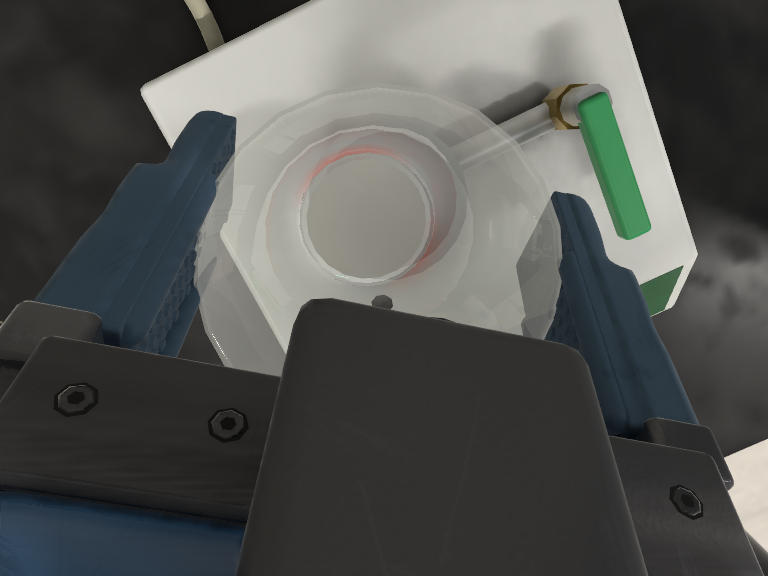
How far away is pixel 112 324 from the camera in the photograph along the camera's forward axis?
0.09 meters

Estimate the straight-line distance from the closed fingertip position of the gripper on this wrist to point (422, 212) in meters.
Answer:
0.07

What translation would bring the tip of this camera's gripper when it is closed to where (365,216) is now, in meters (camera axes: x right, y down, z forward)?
(-0.009, -0.003, 0.067)

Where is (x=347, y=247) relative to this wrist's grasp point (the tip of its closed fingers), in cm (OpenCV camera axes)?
(-1.6, 0.9, 7.0)

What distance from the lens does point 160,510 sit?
61mm

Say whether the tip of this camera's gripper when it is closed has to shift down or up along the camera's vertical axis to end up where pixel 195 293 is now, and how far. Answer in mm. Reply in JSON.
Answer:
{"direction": "down", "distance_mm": 27}

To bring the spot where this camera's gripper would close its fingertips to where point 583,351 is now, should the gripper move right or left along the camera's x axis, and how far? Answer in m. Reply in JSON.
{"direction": "right", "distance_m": 0.039}

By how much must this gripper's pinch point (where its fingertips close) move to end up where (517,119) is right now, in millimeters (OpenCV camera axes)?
(65, -58, 120)

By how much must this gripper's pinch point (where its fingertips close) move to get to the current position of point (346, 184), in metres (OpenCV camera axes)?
(-0.016, -0.015, 0.064)

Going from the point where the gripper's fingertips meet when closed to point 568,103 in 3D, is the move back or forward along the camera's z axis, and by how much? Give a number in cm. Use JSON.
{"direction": "forward", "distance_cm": 9.7}

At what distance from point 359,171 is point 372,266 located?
0.04 meters

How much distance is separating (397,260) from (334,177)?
0.04 meters

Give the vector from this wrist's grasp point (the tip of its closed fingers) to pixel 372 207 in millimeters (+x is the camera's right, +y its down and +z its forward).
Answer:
(-6, -7, 67)

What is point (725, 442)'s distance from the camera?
446 millimetres

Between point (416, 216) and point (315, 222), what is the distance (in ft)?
0.13

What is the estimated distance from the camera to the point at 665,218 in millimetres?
313

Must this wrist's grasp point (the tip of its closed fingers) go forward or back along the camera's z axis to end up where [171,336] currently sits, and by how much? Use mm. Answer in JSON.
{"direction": "back", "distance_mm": 40}

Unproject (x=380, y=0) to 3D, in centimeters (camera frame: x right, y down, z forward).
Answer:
(-0.2, -14.2, 27.5)

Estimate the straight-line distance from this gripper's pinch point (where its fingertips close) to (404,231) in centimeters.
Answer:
7.0

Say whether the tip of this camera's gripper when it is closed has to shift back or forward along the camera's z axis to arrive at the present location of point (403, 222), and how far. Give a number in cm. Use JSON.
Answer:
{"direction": "forward", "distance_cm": 6.9}
